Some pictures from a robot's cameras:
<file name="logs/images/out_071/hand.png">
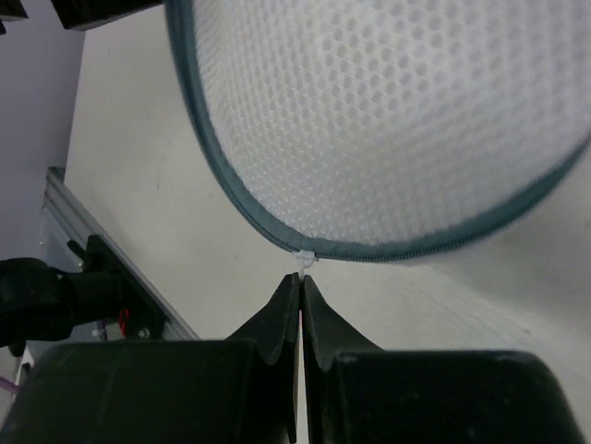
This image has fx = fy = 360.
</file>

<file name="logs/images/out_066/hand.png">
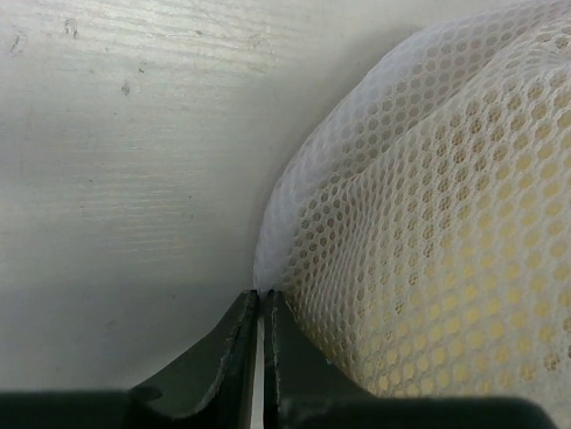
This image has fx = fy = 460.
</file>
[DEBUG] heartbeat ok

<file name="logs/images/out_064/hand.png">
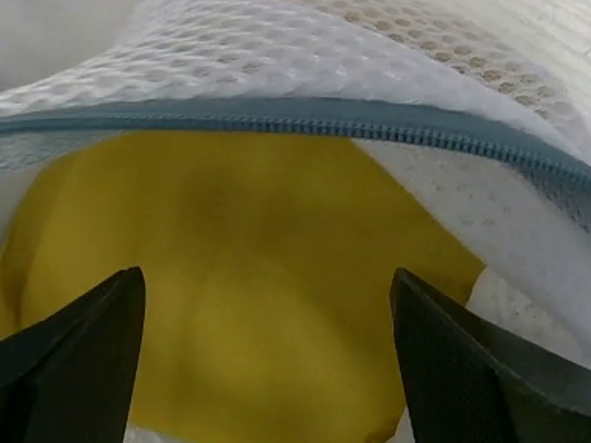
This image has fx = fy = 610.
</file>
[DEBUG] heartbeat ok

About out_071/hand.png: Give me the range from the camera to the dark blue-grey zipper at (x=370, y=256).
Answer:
12.7 centimeters
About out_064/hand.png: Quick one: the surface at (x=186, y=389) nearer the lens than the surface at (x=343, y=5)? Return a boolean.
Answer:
false
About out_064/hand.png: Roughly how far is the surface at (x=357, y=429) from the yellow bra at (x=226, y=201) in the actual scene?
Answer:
8.8 centimeters
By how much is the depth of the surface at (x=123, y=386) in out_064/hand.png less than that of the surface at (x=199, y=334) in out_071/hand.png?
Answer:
26.8 centimeters
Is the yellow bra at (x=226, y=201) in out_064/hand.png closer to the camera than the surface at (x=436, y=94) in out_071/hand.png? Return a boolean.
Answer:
false
